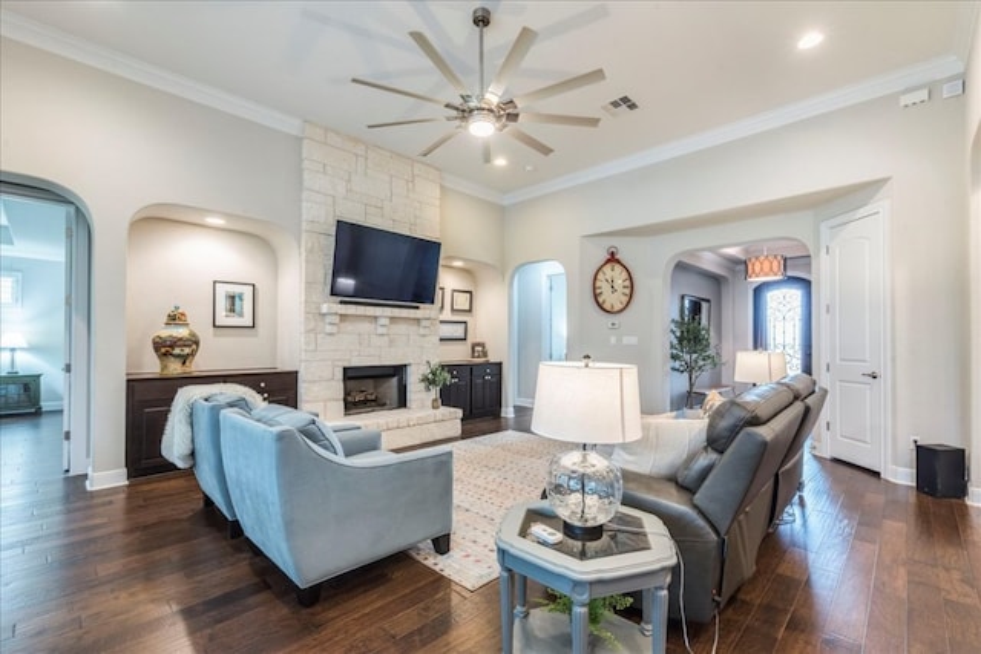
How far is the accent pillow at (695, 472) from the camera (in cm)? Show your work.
Endpoints: (710, 448), (682, 488)
Actual size ≈ 22.9 cm
Apparent size = √((710 - 682)² + (488 - 448)²) = 49 px
Focal length ≈ 440 px
Distance = focal length · actual size / apparent size = 440 · 22.9 / 49 = 205.6 cm
